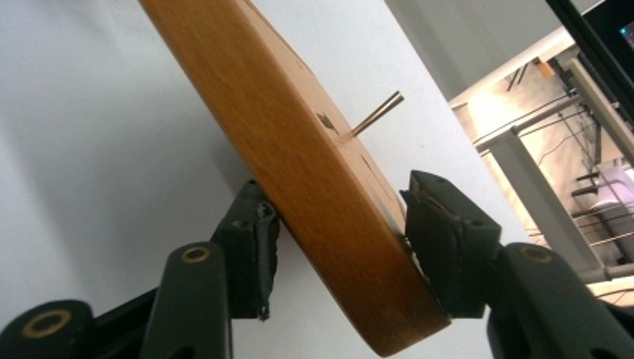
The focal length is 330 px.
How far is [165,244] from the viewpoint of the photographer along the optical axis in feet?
0.48

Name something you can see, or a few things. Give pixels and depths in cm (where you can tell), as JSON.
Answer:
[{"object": "block", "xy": [299, 166], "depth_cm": 7.9}, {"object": "peg", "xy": [377, 112]}]

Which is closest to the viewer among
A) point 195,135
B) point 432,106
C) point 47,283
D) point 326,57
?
point 47,283

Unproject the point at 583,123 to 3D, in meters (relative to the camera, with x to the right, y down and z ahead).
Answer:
(3.442, -0.717, 4.149)

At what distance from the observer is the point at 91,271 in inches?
4.93

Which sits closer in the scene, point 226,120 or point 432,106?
point 226,120

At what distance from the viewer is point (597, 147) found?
3951 mm

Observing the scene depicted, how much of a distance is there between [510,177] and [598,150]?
3.38 m

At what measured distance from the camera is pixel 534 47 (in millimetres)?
1445

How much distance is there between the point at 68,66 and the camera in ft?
0.50

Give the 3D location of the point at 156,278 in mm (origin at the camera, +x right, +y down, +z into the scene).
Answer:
(-68, 42, 138)

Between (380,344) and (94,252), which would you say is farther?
(94,252)

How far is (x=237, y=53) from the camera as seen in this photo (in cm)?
7.8

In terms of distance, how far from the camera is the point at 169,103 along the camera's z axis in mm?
177

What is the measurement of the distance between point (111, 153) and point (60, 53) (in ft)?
0.18

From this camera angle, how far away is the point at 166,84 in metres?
0.18

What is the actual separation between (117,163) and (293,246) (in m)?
0.10

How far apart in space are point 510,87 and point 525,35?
2436mm
